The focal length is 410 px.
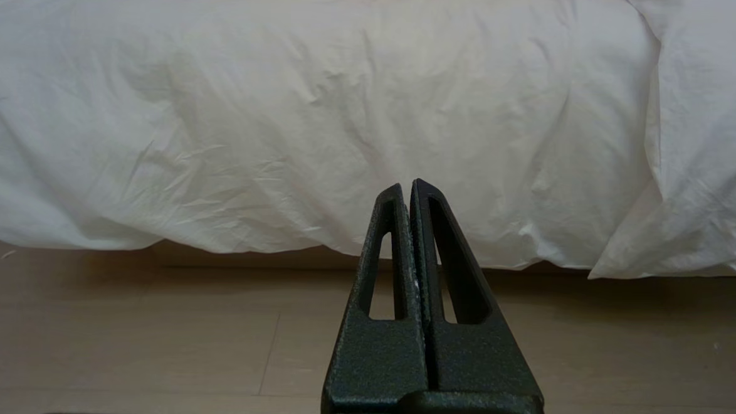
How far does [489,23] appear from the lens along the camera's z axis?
648 millimetres

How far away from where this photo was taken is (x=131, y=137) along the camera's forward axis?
66.2 cm

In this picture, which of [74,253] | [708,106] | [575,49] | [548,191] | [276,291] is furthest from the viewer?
[74,253]

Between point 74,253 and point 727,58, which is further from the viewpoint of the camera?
point 74,253

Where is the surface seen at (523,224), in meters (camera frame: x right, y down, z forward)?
(0.268, 0.030, 0.698)

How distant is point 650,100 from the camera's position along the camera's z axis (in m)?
0.587

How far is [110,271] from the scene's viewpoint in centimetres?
101.1

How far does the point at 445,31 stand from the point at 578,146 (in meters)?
0.278

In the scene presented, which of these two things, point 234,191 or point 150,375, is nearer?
point 234,191

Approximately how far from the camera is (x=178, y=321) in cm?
89.4

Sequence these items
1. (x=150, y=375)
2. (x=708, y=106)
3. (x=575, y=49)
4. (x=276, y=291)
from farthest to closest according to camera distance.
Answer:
(x=276, y=291), (x=150, y=375), (x=575, y=49), (x=708, y=106)

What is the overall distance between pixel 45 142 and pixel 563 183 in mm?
837

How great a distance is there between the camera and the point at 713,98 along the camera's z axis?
1.785ft

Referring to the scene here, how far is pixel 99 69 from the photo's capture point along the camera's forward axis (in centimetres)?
65.8

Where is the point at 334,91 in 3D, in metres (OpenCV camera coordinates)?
(-0.052, -0.180, 0.645)

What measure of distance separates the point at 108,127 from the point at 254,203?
25.6 cm

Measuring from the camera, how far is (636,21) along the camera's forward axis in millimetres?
624

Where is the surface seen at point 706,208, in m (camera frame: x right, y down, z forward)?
(0.479, 0.002, 0.568)

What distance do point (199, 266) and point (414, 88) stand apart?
708mm

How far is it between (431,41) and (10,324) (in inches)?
41.60

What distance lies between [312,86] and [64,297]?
0.801 meters

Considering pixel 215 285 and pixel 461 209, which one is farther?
pixel 215 285

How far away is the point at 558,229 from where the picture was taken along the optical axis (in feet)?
2.324
